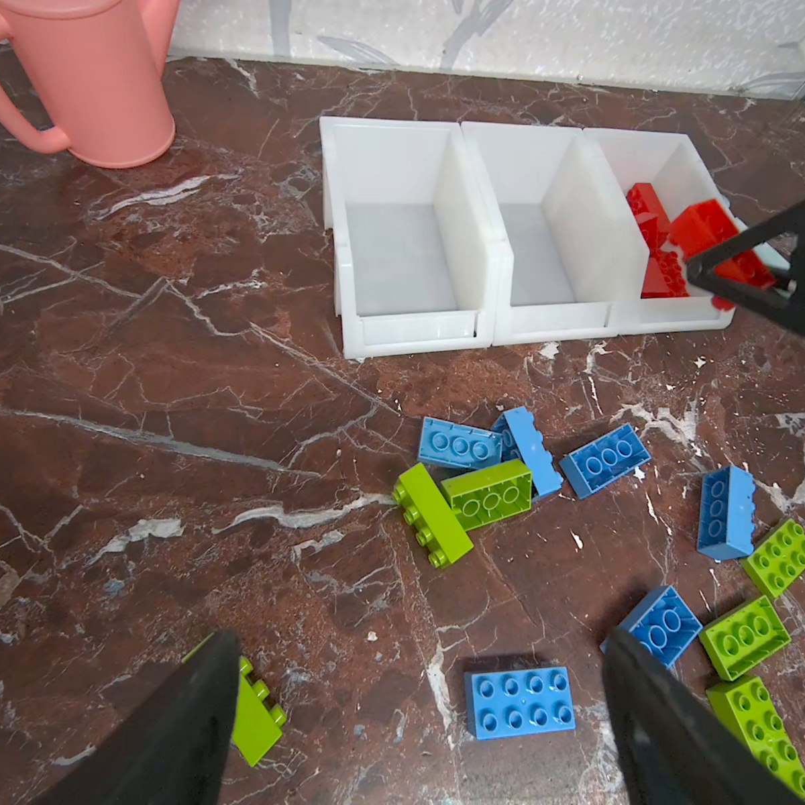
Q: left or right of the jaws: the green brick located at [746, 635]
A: right
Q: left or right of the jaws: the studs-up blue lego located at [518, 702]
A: right
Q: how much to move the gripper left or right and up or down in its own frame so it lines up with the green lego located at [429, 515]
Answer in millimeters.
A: right by 9, then down by 111
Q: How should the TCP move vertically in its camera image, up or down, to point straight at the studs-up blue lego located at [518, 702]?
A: down
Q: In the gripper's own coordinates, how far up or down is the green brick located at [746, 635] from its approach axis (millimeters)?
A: down by 205
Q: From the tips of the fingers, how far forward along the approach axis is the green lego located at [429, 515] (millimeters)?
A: 175
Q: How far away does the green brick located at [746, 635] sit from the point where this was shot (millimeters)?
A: 331
